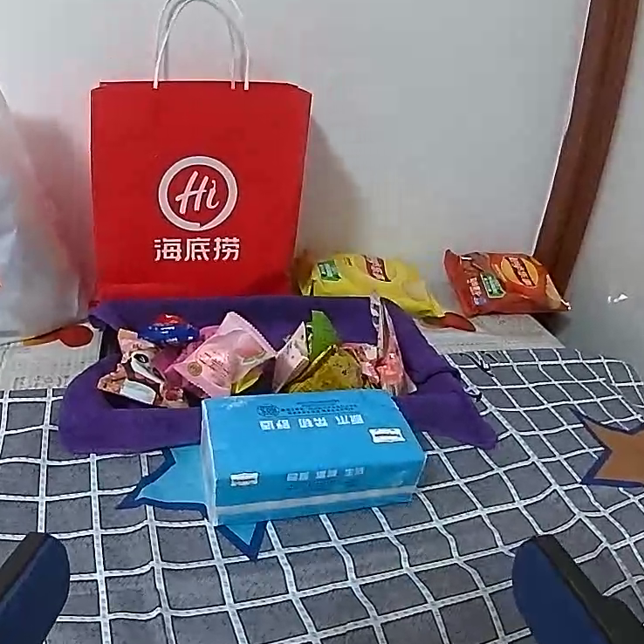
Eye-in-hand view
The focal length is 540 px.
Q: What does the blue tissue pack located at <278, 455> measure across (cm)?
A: 9.2 centimeters
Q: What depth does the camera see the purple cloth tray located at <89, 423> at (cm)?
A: 41.2 centimeters
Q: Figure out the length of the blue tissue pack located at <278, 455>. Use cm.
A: 15.9 centimeters
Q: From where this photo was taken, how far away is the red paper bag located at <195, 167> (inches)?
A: 20.5 inches
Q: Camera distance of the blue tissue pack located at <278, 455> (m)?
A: 0.366 meters
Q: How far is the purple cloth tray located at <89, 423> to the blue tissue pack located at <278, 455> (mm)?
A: 162 millimeters
